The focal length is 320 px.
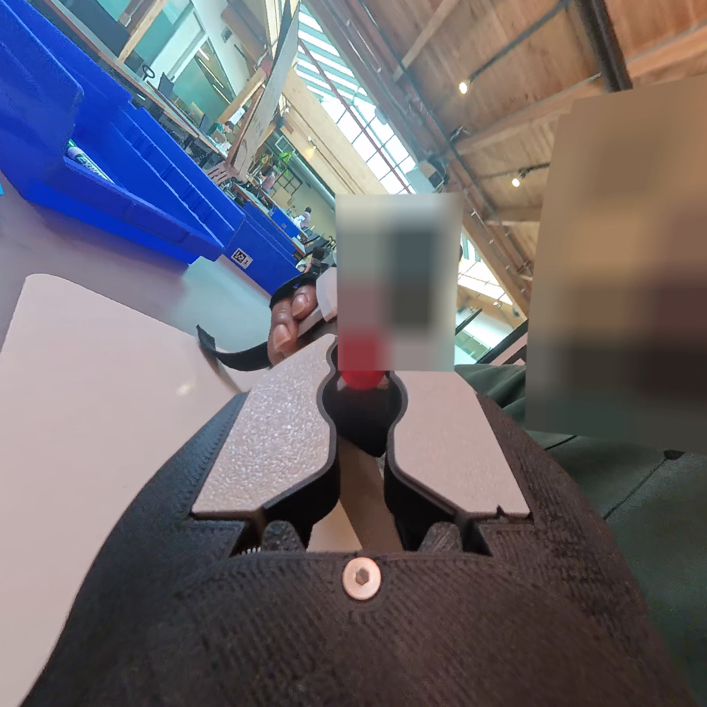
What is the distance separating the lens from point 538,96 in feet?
10.230

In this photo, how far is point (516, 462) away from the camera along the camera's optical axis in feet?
0.237

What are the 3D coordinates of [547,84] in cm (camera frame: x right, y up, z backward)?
(180.6, 247.1, -295.3)

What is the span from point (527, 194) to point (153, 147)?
491.9 cm

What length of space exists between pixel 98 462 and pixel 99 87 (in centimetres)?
57.3

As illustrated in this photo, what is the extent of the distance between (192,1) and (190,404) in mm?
6975

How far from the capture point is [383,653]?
0.041 meters

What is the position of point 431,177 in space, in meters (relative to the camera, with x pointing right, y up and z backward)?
(1.113, 2.468, -4.527)

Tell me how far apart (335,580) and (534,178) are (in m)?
5.002

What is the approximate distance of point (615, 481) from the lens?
256 millimetres

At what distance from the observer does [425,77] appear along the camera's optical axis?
4.092 m

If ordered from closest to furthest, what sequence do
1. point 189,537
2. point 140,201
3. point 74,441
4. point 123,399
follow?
point 189,537
point 74,441
point 123,399
point 140,201

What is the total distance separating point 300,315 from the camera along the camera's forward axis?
0.678ft

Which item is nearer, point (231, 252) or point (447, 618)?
point (447, 618)

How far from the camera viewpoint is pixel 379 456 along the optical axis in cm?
44.0

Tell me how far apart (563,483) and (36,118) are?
41.4cm

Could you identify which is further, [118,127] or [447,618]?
[118,127]

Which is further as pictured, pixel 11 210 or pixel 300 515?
pixel 11 210

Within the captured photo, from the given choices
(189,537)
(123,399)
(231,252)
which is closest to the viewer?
(189,537)

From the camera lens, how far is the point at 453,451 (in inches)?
2.96

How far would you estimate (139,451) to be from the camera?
0.175 meters

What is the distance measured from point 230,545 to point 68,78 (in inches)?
14.13

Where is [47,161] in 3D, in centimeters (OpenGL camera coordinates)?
(-24.0, 15.0, -26.4)
